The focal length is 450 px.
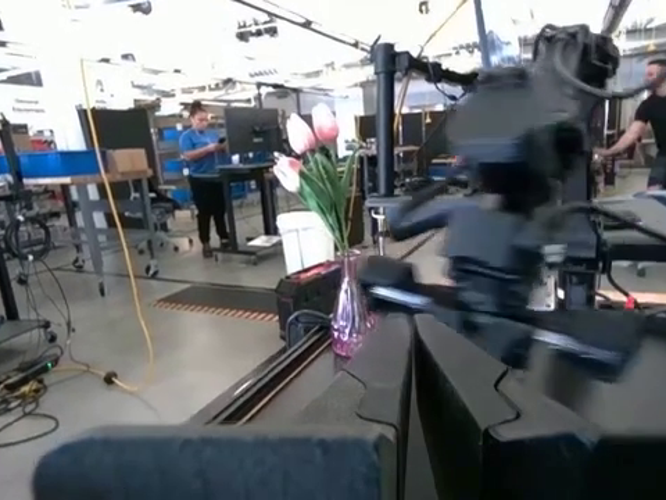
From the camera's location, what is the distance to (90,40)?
5.32m

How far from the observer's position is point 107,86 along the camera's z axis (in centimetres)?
549.0

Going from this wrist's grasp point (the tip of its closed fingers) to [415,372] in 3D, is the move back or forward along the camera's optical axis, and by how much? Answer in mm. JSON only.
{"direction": "back", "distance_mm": 18}

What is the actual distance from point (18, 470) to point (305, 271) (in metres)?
1.60

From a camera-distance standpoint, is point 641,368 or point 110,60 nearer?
point 641,368

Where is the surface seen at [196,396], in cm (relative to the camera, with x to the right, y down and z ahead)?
(-65.1, 70.3, 220.7)

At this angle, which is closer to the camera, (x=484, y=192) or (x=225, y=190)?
(x=484, y=192)

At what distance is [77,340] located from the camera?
298.9 centimetres

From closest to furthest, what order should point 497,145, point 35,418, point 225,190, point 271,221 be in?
point 497,145
point 35,418
point 225,190
point 271,221

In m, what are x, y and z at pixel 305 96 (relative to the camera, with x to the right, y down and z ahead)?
(-0.307, -1.805, 5.344)

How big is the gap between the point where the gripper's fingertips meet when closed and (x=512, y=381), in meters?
0.04

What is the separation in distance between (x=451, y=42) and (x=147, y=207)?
347.7cm

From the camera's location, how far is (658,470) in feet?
0.11

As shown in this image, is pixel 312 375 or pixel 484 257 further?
pixel 312 375

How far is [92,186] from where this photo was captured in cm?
395.0

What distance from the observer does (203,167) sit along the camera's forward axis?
4334mm

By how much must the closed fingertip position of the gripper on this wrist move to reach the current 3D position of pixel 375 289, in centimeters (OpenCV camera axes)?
(1.2, 0.9, 21.8)

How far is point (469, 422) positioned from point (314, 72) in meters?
5.59

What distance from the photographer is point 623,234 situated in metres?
0.96

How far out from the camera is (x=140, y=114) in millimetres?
4250

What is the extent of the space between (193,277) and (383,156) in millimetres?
3349

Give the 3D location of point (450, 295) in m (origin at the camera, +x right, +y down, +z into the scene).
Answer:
(0.080, 0.031, 0.300)

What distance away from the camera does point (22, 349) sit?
2.90m

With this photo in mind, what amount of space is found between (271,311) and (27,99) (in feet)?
14.74

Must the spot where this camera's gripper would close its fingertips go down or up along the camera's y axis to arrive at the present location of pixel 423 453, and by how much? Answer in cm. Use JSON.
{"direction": "down", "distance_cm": 17.8}

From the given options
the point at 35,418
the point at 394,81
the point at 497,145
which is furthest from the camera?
the point at 35,418

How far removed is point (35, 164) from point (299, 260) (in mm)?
2207
